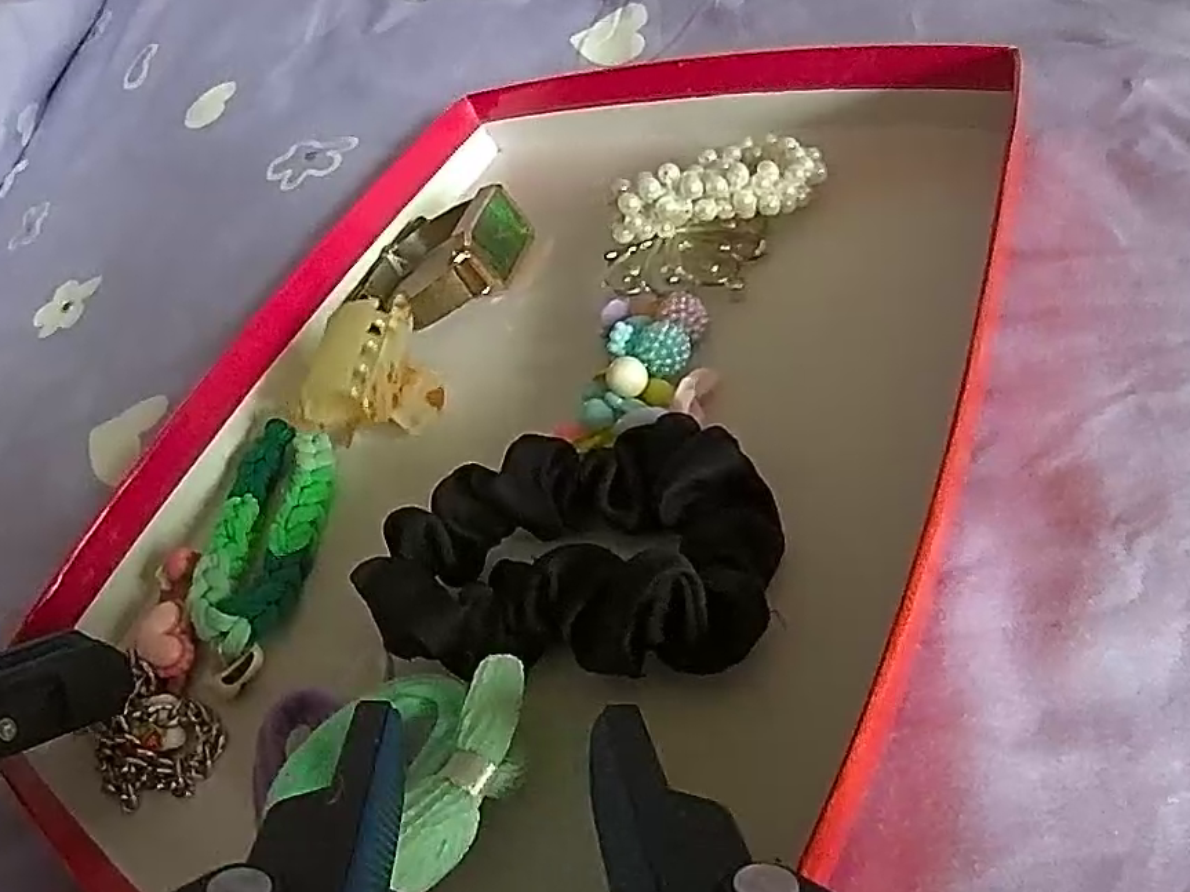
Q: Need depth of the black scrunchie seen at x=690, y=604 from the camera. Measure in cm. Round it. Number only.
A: 13
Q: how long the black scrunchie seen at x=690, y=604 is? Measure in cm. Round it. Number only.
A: 8
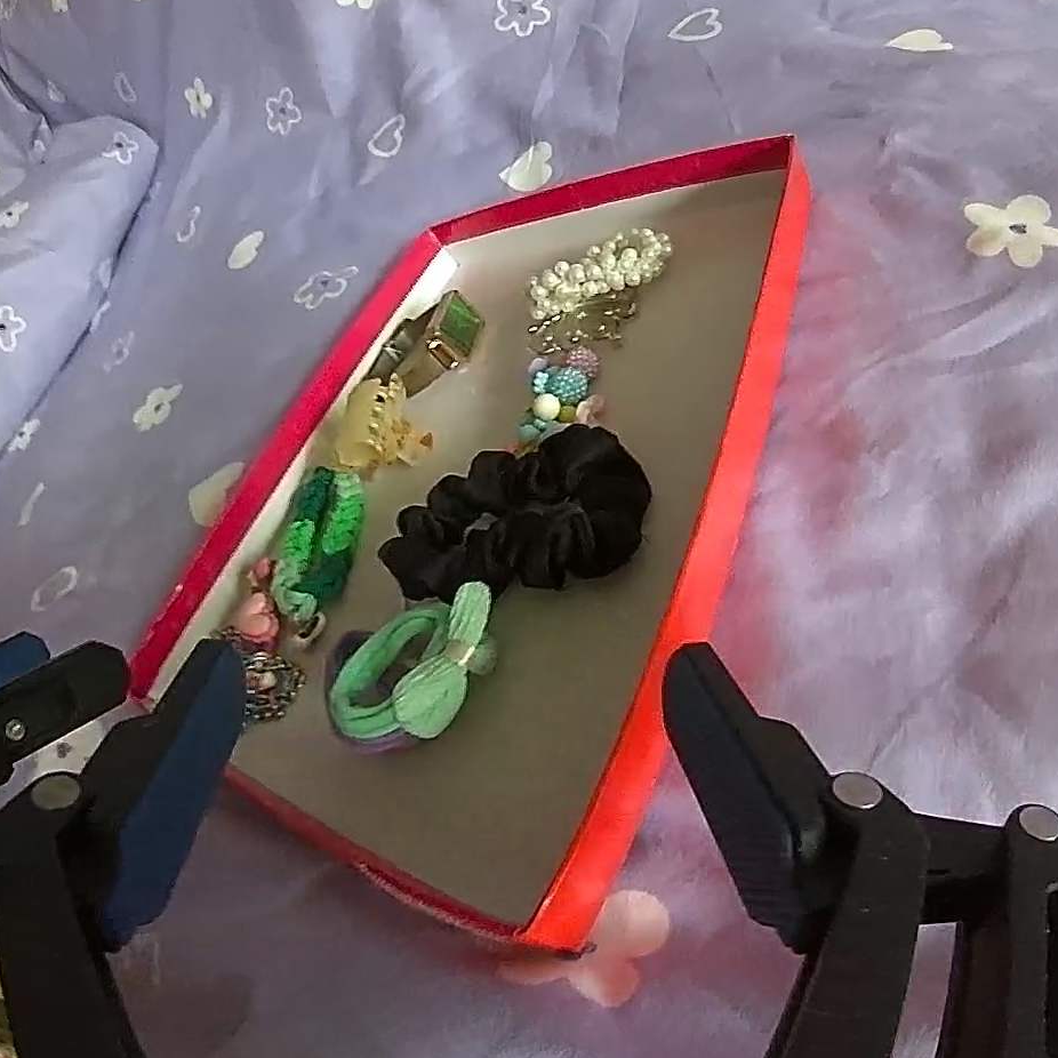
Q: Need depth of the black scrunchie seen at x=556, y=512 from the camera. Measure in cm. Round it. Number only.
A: 19
